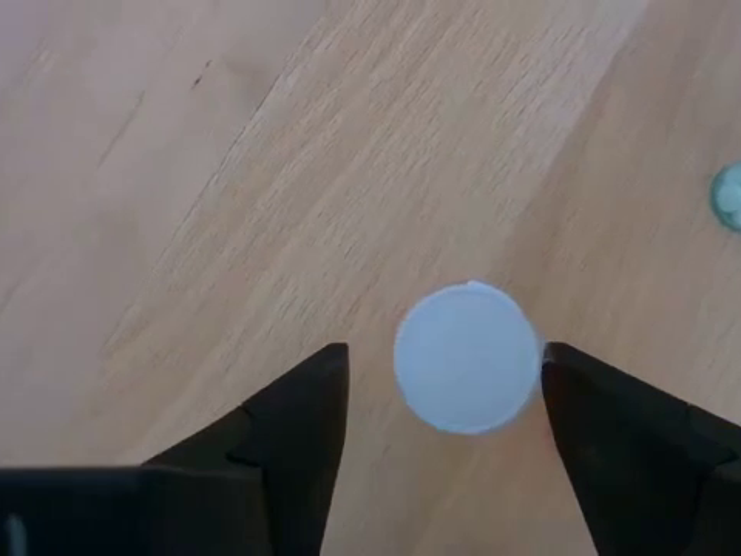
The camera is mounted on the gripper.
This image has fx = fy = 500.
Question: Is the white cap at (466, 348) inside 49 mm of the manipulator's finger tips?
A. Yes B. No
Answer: A

